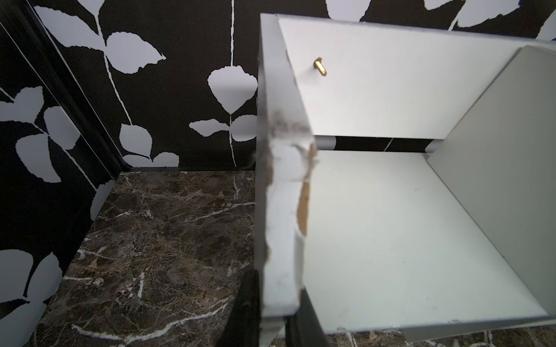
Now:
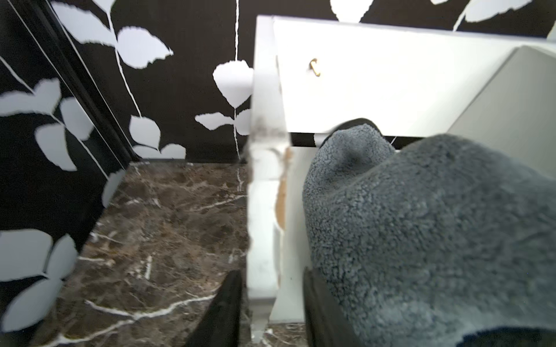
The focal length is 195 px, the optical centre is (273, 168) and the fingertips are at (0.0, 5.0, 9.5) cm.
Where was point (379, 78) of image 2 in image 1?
[385, 81]
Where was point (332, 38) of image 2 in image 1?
[336, 38]
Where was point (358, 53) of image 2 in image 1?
[365, 56]
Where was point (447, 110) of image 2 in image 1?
[450, 113]
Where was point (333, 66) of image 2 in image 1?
[338, 65]
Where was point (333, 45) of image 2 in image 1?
[339, 48]
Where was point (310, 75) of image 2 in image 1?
[316, 74]
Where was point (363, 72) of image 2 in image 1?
[370, 75]
